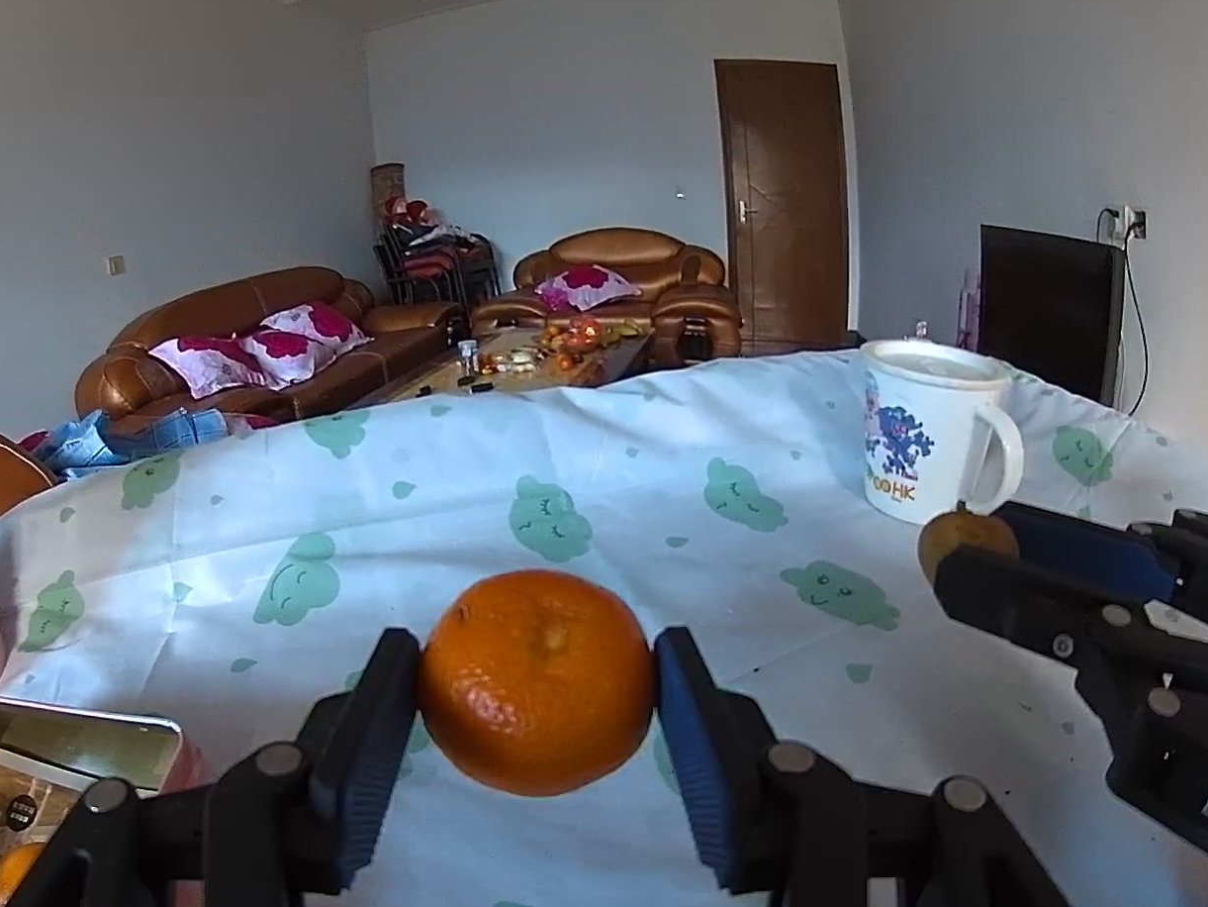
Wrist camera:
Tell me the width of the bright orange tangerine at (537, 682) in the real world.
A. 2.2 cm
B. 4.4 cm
B
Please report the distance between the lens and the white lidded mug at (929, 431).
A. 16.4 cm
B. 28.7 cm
B
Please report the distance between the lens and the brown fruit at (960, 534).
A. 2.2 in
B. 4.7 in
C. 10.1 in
B
